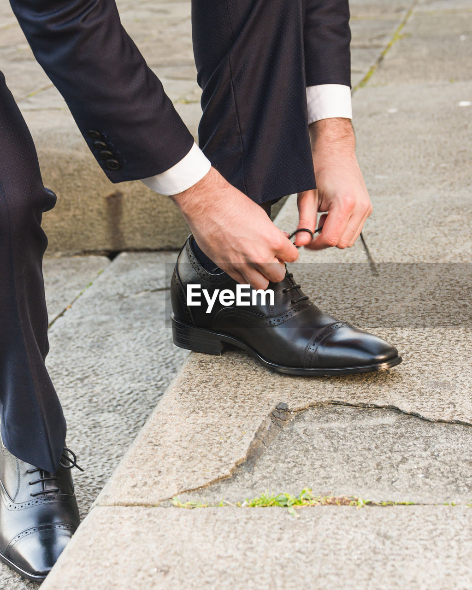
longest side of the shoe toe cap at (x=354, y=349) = 9.7 cm
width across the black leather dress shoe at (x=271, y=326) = 11.7 cm
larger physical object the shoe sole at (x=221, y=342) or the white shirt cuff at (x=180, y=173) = The shoe sole
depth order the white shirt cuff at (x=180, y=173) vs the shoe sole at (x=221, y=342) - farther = The shoe sole
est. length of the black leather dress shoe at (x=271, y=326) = 30.5 cm
